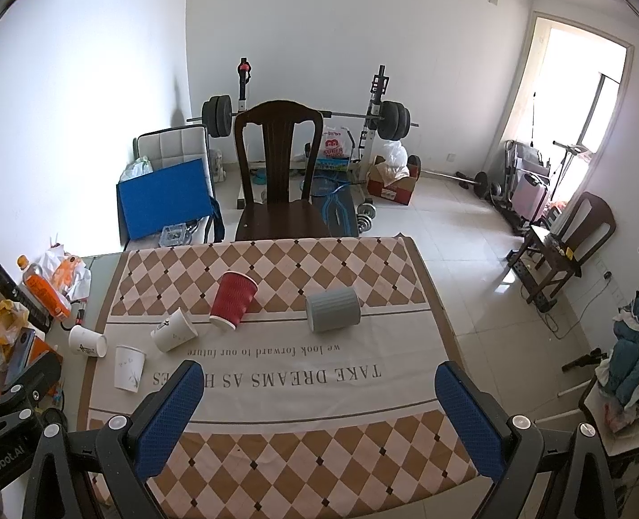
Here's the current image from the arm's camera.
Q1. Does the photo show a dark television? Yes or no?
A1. no

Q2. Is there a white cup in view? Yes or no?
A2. yes

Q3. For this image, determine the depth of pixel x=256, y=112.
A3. about 114.9 cm

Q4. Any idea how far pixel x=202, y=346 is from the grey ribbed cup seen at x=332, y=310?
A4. about 29.8 cm

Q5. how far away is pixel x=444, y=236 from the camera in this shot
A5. about 206.3 cm

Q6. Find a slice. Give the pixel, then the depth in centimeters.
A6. not visible

